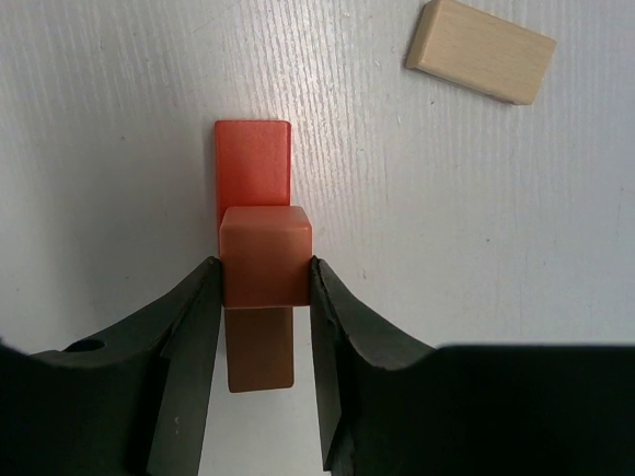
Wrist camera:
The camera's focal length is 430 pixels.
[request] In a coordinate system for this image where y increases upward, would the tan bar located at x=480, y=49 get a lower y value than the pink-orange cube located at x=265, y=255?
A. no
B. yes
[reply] A.
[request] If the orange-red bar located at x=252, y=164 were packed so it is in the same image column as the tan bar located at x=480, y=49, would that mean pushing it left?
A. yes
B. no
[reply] B.
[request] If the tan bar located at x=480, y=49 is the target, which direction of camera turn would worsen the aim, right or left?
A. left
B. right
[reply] A.
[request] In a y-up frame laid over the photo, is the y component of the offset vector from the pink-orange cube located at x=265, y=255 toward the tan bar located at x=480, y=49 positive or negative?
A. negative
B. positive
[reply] B.
